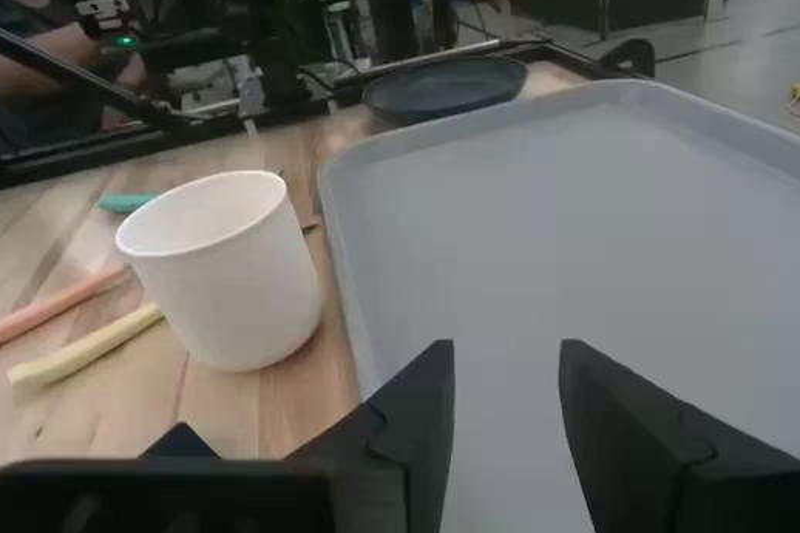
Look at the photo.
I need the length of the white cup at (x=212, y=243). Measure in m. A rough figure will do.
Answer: Roughly 0.11 m.
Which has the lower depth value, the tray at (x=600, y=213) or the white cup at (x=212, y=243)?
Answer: The white cup is closer to the camera.
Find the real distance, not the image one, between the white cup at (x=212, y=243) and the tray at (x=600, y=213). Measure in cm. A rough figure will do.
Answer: 26 cm
